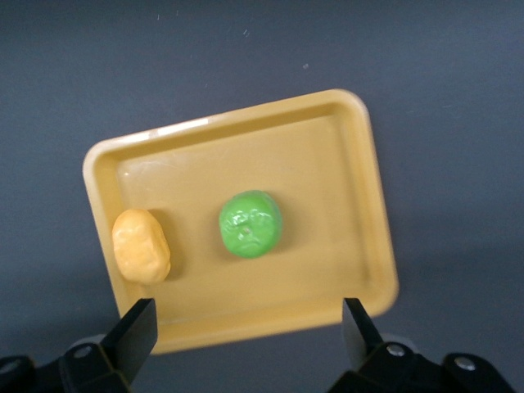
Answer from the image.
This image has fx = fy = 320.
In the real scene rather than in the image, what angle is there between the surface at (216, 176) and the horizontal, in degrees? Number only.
0
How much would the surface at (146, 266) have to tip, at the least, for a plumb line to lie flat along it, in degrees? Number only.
67
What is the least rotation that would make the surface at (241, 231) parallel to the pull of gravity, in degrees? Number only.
88
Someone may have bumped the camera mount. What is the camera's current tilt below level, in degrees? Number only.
84
